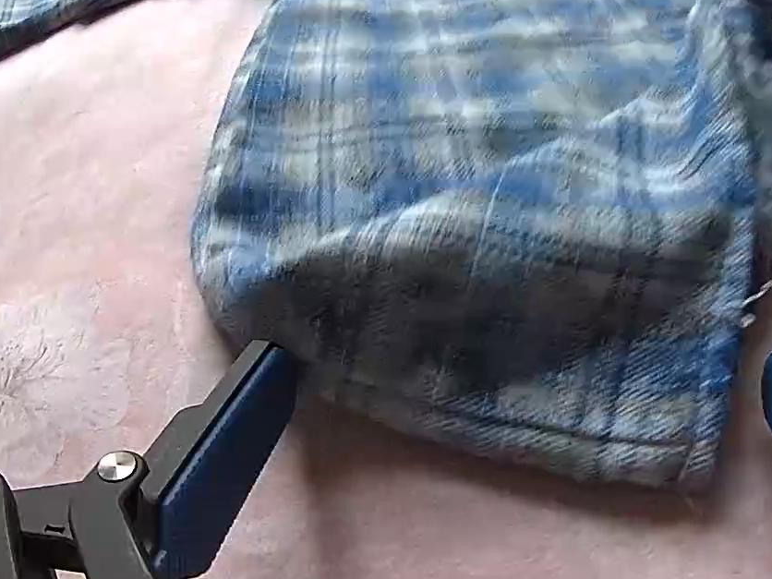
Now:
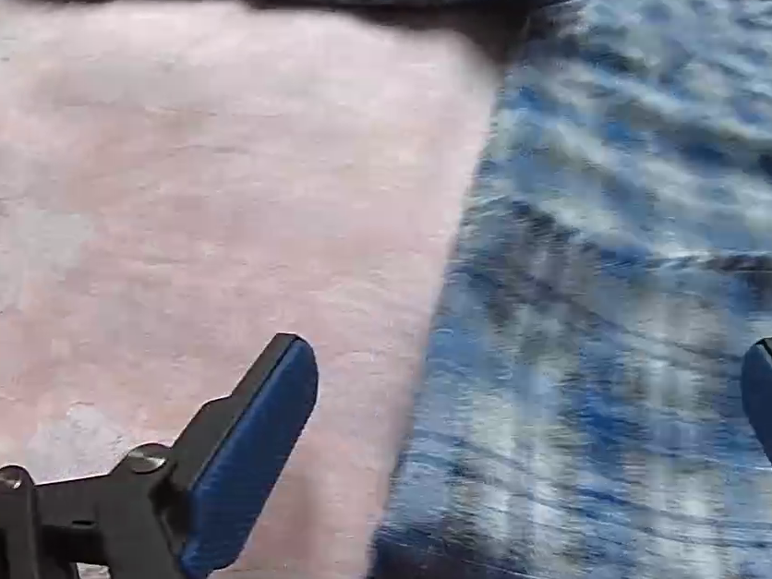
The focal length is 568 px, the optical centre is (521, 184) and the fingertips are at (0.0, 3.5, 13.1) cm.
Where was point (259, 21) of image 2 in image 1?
[89, 31]
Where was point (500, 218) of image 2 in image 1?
[256, 66]
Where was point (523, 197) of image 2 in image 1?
[277, 48]
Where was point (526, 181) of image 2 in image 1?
[282, 38]
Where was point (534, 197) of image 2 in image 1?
[286, 46]
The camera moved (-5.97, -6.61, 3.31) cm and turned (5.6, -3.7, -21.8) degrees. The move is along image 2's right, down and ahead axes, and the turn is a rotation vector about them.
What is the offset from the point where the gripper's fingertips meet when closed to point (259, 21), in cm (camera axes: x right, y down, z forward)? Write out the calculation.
Same point in image 1: (89, 31)
Lens distortion: too large to triangulate
Estimated depth ≈ 23.1 cm
Right of the camera ≈ -11.9 cm
Down from the camera ≈ -7.4 cm
Offset = (right, down, depth) - fingertips = (-11.9, -7.4, 23.1) - (0.0, 3.5, 13.1) = (-11.9, -10.9, 10.0) cm
Between the fingers? no
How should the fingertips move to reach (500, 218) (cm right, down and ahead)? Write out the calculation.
Same point in image 1: (256, 66)
Lens distortion: too large to triangulate
Estimated depth ≈ 16.8 cm
Right of the camera = (x - centre x) · depth / focal length = (500 - 521) · 16.8 / 568 = -0.6 cm
Down from the camera = (y - centre y) · depth / focal length = (218 - 184) · 16.8 / 568 = 1.0 cm
Offset = (right, down, depth) - fingertips = (-0.6, 1.0, 16.8) - (0.0, 3.5, 13.1) = (-0.6, -2.5, 3.7) cm
Between the fingers? no
